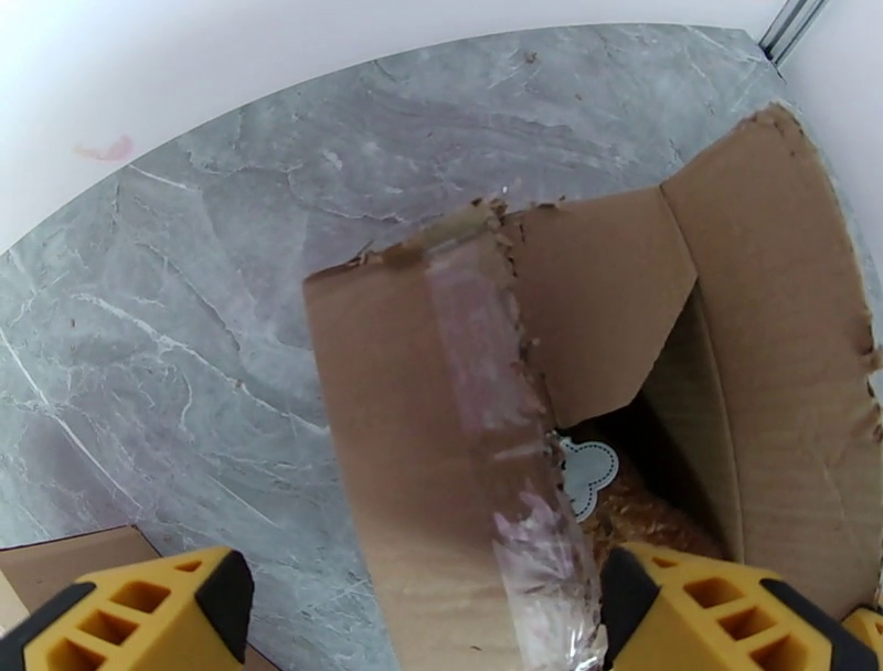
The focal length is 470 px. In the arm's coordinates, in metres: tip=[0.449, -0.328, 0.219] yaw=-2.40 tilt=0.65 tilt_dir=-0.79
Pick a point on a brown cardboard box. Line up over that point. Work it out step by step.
Brown cardboard box: pixel (115, 546)
Where the gripper would land: (443, 475)
Error right in the picture ≈ -0.238 m
Error up in the picture ≈ -0.068 m
Picture right, in the arm's axes = (cos(yaw), sin(yaw)) = (cos(-2.40), sin(-2.40)) = (-0.737, -0.675)
Picture up, in the arm's axes = (-sin(yaw), cos(yaw)) = (0.675, -0.737)
Move = error right × picture right + error up × picture up = -0.238 × (-0.737, -0.675) + (-0.068) × (0.675, -0.737) = (0.130, 0.211) m
Target = tip + move = (0.449, -0.328) + (0.130, 0.211) = (0.579, -0.117) m
Length of the move = √(0.130² + 0.211²) = 0.248 m
Already lined up (within 0.02 m)? 0.248 ≥ 0.02, so no
